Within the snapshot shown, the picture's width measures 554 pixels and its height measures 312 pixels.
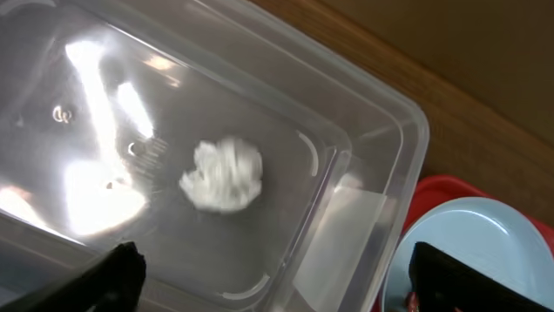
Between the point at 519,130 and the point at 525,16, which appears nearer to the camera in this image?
the point at 525,16

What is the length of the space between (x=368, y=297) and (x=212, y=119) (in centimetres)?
16.9

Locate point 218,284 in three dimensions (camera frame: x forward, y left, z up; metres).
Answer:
(0.223, 0.047, -0.102)

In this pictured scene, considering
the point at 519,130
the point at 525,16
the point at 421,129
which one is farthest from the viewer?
the point at 519,130

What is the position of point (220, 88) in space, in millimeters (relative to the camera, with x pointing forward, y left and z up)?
(237, 47, 57)

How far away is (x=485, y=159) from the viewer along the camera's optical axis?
29.0 cm

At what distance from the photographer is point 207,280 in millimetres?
222

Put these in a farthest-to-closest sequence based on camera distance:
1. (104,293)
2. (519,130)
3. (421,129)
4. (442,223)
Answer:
(519,130) > (442,223) > (421,129) > (104,293)

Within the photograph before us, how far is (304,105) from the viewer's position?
24.5 centimetres

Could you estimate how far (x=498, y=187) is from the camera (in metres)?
0.290

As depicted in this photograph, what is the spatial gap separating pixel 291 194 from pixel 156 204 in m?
0.109

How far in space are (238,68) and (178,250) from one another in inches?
5.95

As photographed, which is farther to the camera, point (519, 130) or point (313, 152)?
point (519, 130)

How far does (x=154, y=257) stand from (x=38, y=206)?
9.0 cm

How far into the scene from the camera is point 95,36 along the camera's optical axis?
22.0 centimetres

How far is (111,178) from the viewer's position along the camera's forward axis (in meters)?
0.214

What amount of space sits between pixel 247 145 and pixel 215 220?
66mm

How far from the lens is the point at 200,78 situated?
0.234m

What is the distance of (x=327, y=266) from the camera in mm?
183

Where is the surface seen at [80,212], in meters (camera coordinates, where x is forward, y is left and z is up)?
(0.208, 0.146, -0.042)

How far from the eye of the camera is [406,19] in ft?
0.811

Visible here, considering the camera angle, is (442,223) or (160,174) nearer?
(160,174)

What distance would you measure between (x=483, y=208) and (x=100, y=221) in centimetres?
33.4
